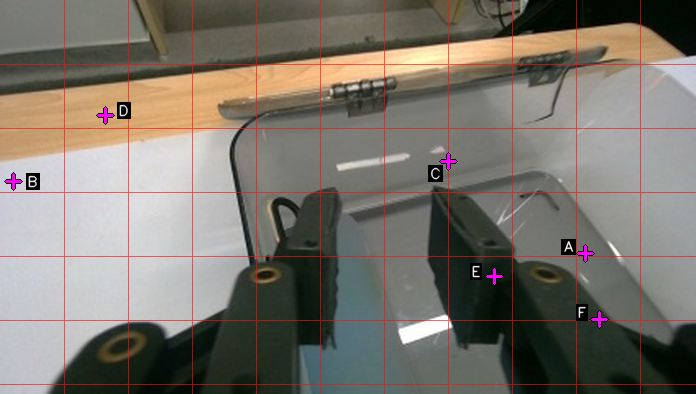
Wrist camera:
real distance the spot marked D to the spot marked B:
87 millimeters
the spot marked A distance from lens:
236 millimeters
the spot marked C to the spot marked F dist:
190 millimeters
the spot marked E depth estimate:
75 millimeters
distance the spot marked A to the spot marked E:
206 millimeters
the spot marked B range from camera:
231 millimeters
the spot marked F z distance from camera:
57 millimeters
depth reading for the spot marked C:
240 millimeters
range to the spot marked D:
294 millimeters
